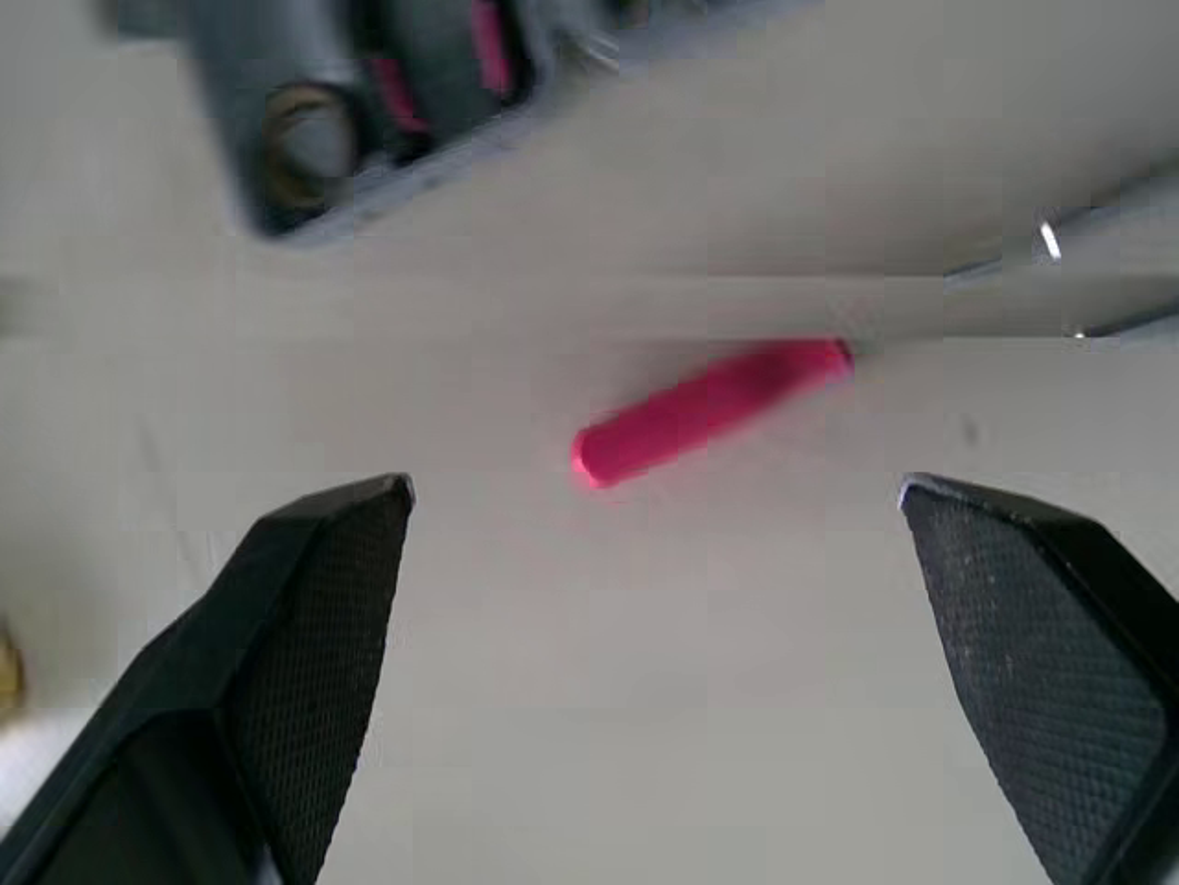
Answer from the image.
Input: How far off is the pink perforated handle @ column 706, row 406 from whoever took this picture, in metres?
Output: 0.221 metres
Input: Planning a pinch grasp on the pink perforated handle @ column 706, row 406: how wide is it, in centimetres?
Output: 2.0 centimetres
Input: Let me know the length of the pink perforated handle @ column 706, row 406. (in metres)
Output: 0.090 metres
